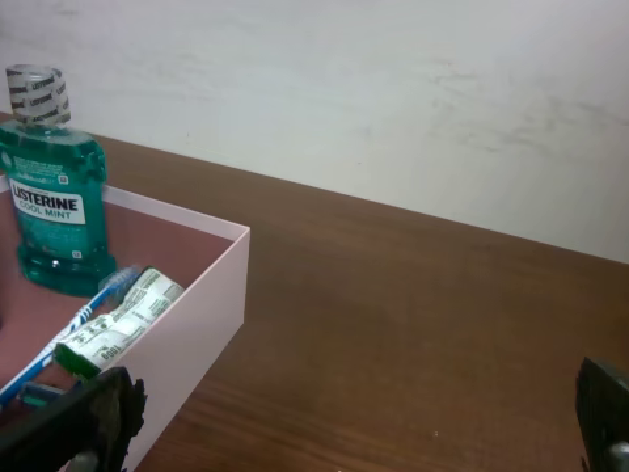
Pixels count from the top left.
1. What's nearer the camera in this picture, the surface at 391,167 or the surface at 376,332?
the surface at 376,332
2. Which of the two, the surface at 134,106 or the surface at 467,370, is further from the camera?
the surface at 134,106
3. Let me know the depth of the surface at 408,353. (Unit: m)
0.357 m
